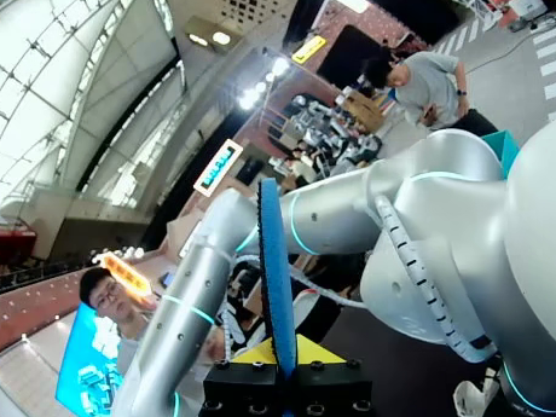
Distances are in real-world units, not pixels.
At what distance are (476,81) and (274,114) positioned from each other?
187.31 inches

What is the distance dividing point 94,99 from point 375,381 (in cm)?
556.2

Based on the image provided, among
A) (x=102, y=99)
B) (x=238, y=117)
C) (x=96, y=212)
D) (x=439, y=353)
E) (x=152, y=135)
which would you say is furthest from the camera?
(x=238, y=117)

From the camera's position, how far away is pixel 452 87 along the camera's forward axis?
1.25 meters

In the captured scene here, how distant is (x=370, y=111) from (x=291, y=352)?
562.7 centimetres

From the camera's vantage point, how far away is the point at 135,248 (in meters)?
6.80

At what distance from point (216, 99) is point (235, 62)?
3.619 ft

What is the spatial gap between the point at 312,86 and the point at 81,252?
22.426ft

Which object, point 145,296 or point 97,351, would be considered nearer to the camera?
point 97,351

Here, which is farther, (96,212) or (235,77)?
(235,77)

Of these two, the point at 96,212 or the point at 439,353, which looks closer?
the point at 439,353

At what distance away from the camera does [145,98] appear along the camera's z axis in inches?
196.03

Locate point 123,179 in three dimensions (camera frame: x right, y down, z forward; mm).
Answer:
(-3911, -857, 5621)

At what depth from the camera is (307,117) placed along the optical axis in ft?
15.55

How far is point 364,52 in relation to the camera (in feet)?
17.02

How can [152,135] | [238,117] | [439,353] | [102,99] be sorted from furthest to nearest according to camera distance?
[238,117] → [152,135] → [102,99] → [439,353]

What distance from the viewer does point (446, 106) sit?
132.2 centimetres

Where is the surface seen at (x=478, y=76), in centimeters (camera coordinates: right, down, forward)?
(258.7, -189.7, 226.6)

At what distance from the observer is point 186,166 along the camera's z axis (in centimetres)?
696.7

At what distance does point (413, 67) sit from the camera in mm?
1321

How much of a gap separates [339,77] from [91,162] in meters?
5.93

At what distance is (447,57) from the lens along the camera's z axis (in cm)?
119.1

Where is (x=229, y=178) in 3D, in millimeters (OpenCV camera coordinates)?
(-1307, -825, 6720)
